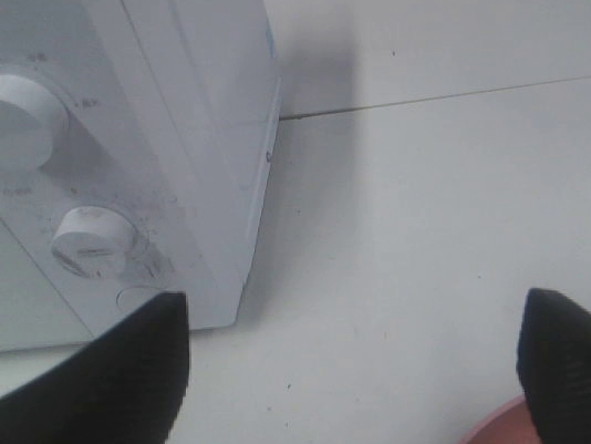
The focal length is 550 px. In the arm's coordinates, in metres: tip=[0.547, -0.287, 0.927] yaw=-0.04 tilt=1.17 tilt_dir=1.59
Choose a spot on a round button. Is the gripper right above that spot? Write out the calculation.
Round button: at (33, 114)
Where the gripper would land: below the image
Error right in the image ≈ -0.132 m
Error up in the image ≈ 0.122 m
Image right, in the arm's axes = (cos(yaw), sin(yaw)) = (cos(-0.04), sin(-0.04)) = (0.999, -0.040)
Image up, in the arm's axes = (-sin(yaw), cos(yaw)) = (0.040, 0.999)
Move = error right × image right + error up × image up = -0.132 × (0.999, -0.040) + 0.122 × (0.040, 0.999) = (-0.127, 0.127) m
New position = tip + move = (0.547, -0.287) + (-0.127, 0.127) = (0.420, -0.160) m
Length of the move = √((-0.127)² + 0.127²) = 0.180 m
Lined up (within 0.02 m)? 0.180 ≥ 0.02, so no
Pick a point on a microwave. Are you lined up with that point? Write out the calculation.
Microwave: at (141, 80)
Where the gripper would land: below the image
Error right in the image ≈ -0.098 m
Error up in the image ≈ 0.153 m
Image right, in the arm's axes = (cos(yaw), sin(yaw)) = (cos(-0.04), sin(-0.04)) = (0.999, -0.040)
Image up, in the arm's axes = (-sin(yaw), cos(yaw)) = (0.040, 0.999)
Move = error right × image right + error up × image up = -0.098 × (0.999, -0.040) + 0.153 × (0.040, 0.999) = (-0.092, 0.157) m
New position = tip + move = (0.547, -0.287) + (-0.092, 0.157) = (0.455, -0.130) m
Length of the move = √((-0.092)² + 0.157²) = 0.182 m
Lined up (within 0.02 m)? 0.182 ≥ 0.02, so no
